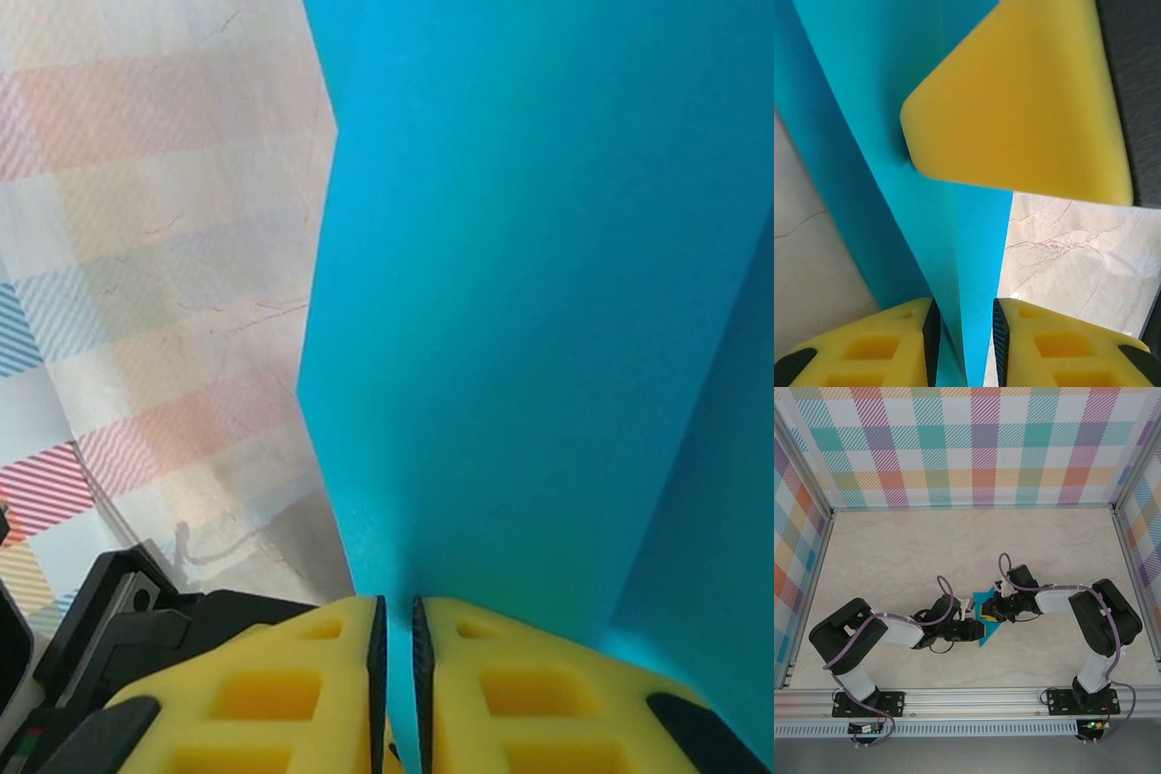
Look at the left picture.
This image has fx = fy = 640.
In this image, the depth of the paper near (x=575, y=322) is roughly 74 mm.
The camera's distance to point (x=338, y=592) comes out to 180 mm.
The distance from the camera to point (x=596, y=243) is 69 mm.
Point (x=596, y=188) has a depth from the camera of 66 mm.
In camera coordinates, point (x=672, y=540) has a depth of 75 mm.
Measured from the camera, point (x=447, y=36) is 72 mm away.
Depth comparison of point (x=679, y=271) and point (x=247, y=177): the farther is point (x=247, y=177).
